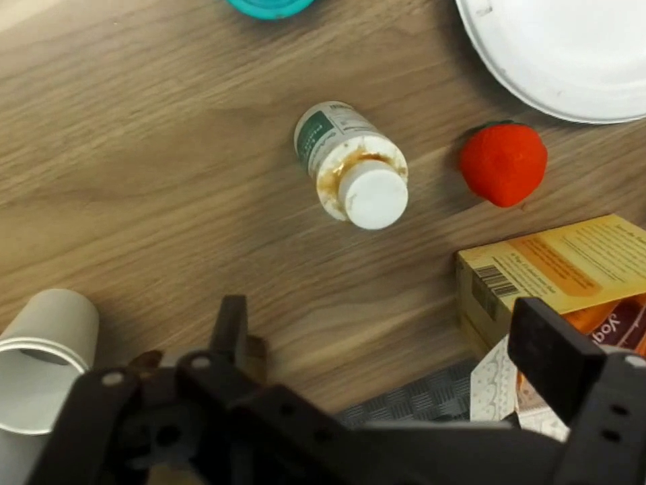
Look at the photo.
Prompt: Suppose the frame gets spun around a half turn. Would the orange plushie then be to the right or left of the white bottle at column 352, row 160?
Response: Left

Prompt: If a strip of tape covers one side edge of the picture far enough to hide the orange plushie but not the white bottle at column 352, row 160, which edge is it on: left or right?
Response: Right

